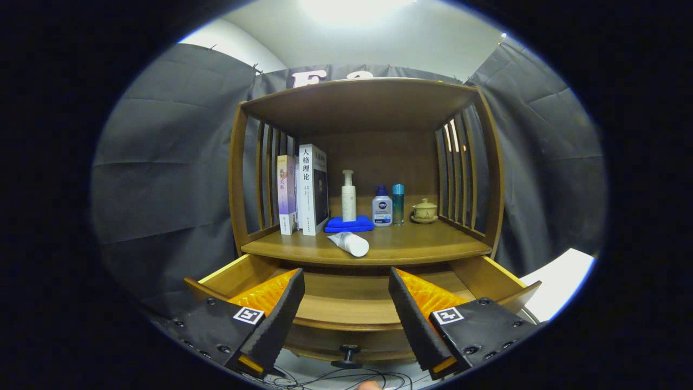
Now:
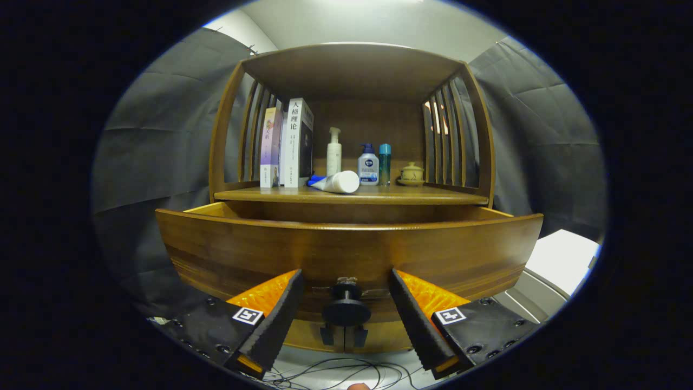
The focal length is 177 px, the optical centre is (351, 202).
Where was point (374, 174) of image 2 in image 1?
[388, 216]
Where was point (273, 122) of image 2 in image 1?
[286, 171]
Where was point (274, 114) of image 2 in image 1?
[286, 162]
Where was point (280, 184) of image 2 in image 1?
[299, 229]
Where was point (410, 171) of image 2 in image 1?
[423, 210]
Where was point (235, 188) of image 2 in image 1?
[258, 237]
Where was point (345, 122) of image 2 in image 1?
[357, 156]
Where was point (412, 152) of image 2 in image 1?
[426, 183]
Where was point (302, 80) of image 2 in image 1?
[310, 119]
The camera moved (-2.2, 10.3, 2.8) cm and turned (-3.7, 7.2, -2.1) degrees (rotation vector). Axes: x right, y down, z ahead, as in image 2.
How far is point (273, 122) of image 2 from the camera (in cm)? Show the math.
In image 1: (286, 171)
Lens distortion: too large to triangulate
Depth ≈ 36.8 cm
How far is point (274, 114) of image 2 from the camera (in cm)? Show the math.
In image 1: (286, 162)
Lens distortion: too large to triangulate
Depth ≈ 36.5 cm
